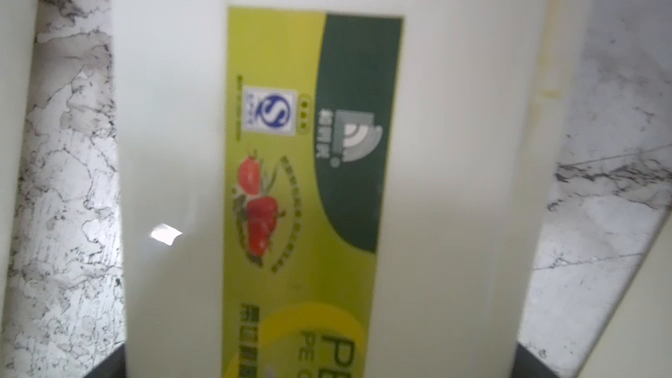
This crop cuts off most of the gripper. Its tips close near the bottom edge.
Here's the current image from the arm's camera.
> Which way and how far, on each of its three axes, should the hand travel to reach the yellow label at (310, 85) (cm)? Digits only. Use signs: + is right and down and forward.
(-0.3, -7.2, -0.2)
